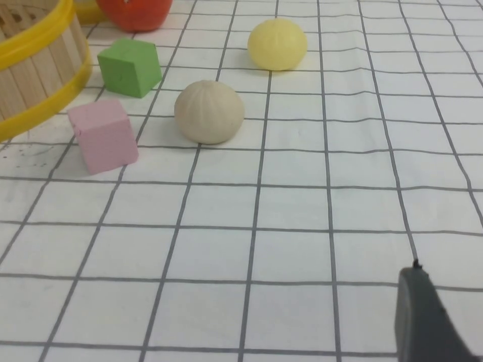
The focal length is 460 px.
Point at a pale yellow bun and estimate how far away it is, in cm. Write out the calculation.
Position in the image: (276, 44)
Opposite edges: (247, 44), (307, 44)
Size in the image = 307 - 247 = 60 px
True size ≈ 5.5 cm
Distance = focal length × true size / size in the image = 460 × 5.5 / 60 = 42.2 cm
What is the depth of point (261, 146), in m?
0.350
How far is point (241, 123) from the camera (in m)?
0.350
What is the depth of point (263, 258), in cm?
27.1
